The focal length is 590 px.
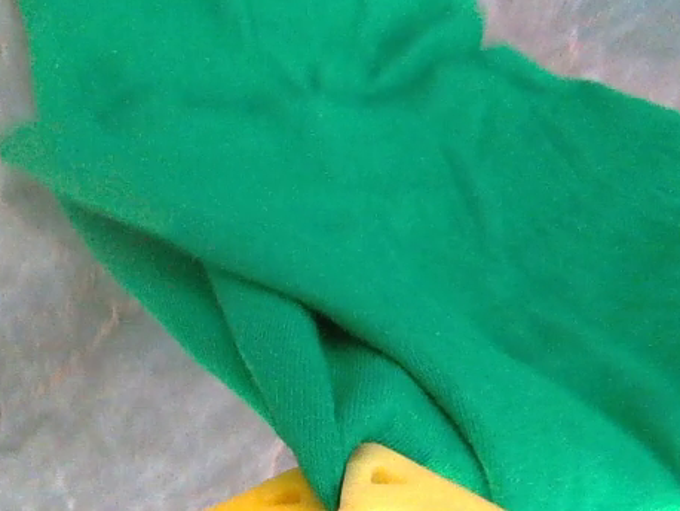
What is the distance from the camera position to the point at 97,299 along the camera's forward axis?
0.741 feet

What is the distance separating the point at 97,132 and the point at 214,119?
0.149 feet

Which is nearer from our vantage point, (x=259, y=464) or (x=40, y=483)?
(x=40, y=483)

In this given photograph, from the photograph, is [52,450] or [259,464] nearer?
[52,450]

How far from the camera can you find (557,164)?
1.007ft

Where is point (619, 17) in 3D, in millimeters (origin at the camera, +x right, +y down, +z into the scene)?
(189, -161, 398)

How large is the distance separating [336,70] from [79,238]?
0.447 feet

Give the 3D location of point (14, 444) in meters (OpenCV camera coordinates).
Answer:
(-0.120, 0.069, 0.209)

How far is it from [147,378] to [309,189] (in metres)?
0.101

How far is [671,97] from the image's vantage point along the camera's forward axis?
1.385ft

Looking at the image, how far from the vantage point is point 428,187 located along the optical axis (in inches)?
10.84

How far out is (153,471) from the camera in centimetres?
23.2

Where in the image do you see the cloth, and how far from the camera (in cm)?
[364, 190], 25.9 cm

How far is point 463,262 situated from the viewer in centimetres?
26.6

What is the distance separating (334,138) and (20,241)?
13.4cm

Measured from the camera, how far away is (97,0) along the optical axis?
0.224 metres

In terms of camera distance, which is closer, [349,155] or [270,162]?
[270,162]

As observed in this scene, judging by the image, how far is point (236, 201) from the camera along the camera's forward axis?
22.3 cm
